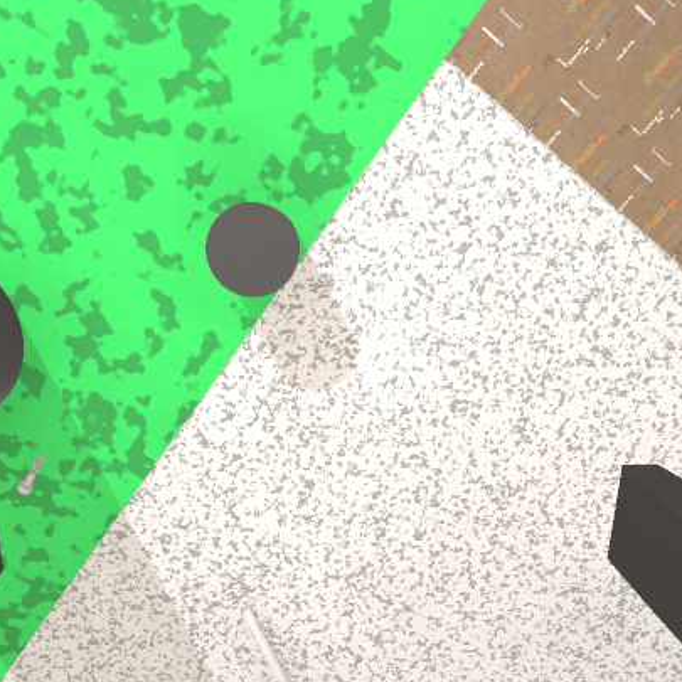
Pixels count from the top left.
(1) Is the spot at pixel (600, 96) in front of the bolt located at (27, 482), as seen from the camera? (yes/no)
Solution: No
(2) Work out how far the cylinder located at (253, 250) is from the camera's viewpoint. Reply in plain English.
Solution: The photo places the cylinder located at (253, 250) at a depth of 0.18 m.
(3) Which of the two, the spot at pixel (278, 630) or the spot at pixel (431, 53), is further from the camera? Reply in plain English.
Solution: Out of the spot at pixel (278, 630) and the spot at pixel (431, 53), the one further from the camera is the spot at pixel (278, 630).
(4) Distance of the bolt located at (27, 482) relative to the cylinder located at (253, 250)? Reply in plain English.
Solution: The cylinder located at (253, 250) and the bolt located at (27, 482) are 0.14 m apart.
